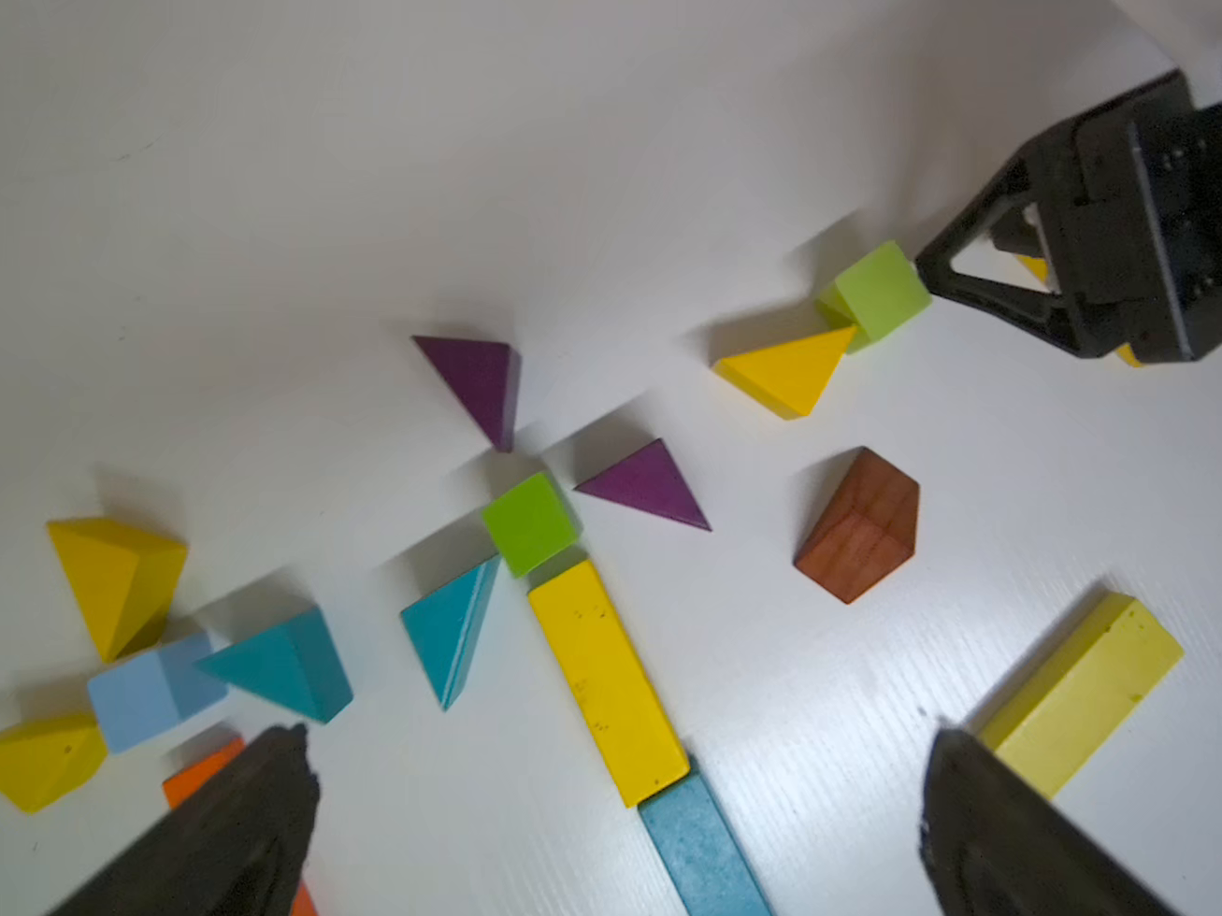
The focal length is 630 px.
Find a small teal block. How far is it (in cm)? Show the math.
Location: (683, 819)
Edges: (683, 899), (747, 865)
Apparent size = √((747 − 683)² + (899 − 865)²) = 72 px
Actual size ≈ 2.9 cm
Distance = focal length × actual size / apparent size = 630 × 2.9 / 72 = 25.4 cm
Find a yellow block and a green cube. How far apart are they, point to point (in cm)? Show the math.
Yellow block: at (627, 722), depth ≈ 25.3 cm
Green cube: at (527, 519), depth ≈ 24.4 cm
Gap in the image plane ≈ 8.7 cm
Depth gap = 25.3 − 24.4 = 0.9 cm
Distance = √(gap in the image plane² + depth gap²) = √(8.7² + 0.9²) = 8.7 cm
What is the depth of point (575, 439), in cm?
27.4
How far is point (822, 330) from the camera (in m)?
0.276
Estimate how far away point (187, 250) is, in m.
0.282
